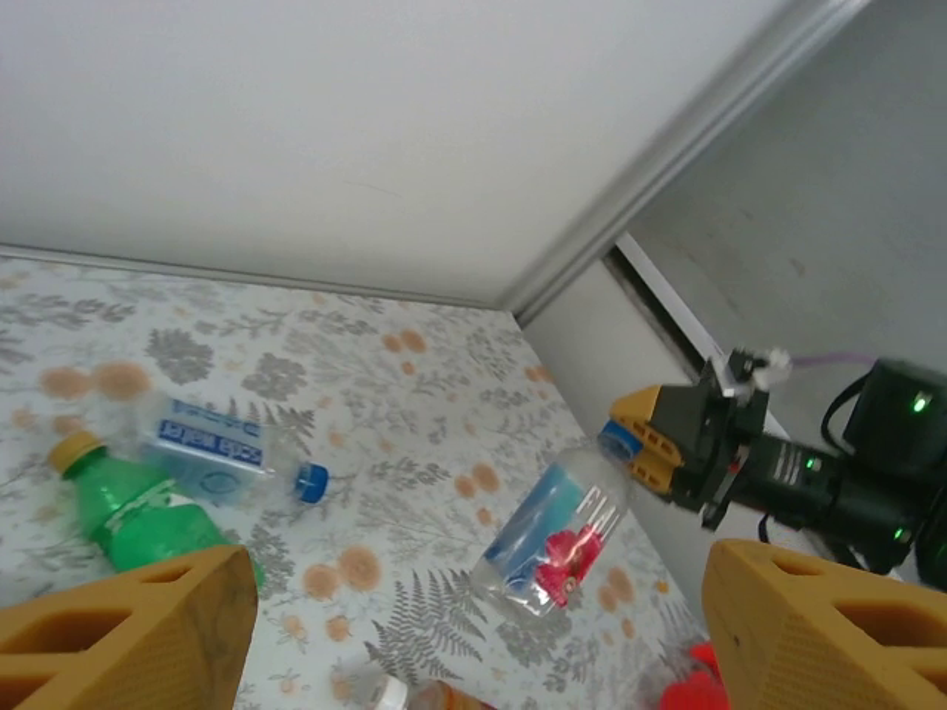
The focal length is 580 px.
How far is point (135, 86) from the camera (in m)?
0.472
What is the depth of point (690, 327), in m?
0.893
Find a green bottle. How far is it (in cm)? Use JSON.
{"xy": [136, 516], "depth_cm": 36.2}
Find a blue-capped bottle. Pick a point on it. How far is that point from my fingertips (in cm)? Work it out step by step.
Where the fingertips would meet: at (479, 572), depth ~ 9.3 cm
Blue-capped bottle: at (543, 550), depth ~ 36.8 cm
Ahead = object depth - fingertip depth = 36.8 - 9.3 = 27.5 cm
Right of the fingertips ~ 4.6 cm
Down from the fingertips ~ 8.9 cm
Distance = sqrt(ahead**2 + right**2 + down**2) = sqrt(27.5**2 + 4.6**2 + 8.9**2) = 29.3 cm
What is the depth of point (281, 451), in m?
0.494
